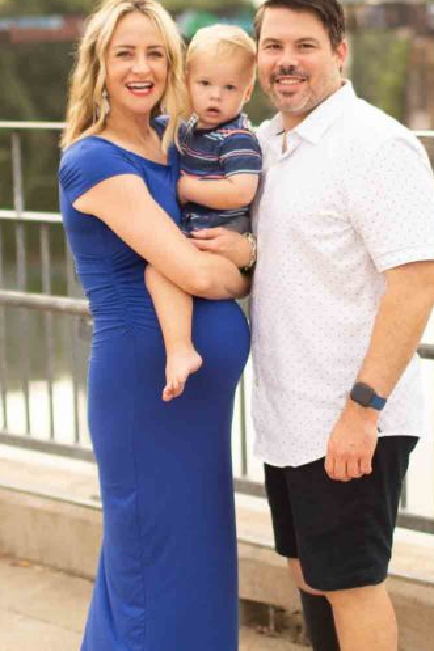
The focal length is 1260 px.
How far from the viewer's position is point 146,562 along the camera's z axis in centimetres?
258

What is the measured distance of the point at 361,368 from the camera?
91.2 inches

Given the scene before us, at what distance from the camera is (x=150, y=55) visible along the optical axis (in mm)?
2448

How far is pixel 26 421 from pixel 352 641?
6.84 ft

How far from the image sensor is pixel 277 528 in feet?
8.88

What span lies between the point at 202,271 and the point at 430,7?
48.3 m

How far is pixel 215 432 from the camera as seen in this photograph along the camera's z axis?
2.57 meters

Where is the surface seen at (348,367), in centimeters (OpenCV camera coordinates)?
(25, 8, 242)

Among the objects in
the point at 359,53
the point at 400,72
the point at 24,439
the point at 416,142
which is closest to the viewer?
the point at 416,142

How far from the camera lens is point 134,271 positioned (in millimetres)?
2473

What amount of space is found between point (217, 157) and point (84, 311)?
1246 millimetres

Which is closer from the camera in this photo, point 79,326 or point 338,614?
point 338,614

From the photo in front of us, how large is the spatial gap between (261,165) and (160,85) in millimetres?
257

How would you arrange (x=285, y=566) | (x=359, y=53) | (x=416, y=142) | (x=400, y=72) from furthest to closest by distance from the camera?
(x=359, y=53) > (x=400, y=72) > (x=285, y=566) > (x=416, y=142)

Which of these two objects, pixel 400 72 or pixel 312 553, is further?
pixel 400 72

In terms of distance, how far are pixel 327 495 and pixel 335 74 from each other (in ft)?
2.66

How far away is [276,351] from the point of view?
8.11 feet

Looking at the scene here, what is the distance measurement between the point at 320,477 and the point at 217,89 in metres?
0.78

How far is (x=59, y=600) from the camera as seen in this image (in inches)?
144

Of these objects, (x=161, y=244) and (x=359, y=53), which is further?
(x=359, y=53)

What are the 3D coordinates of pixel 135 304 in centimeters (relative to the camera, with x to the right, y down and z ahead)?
(-16, -4, 248)

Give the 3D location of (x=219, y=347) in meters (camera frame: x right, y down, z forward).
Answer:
(0.01, 0.04, 2.49)

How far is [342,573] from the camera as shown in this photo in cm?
246
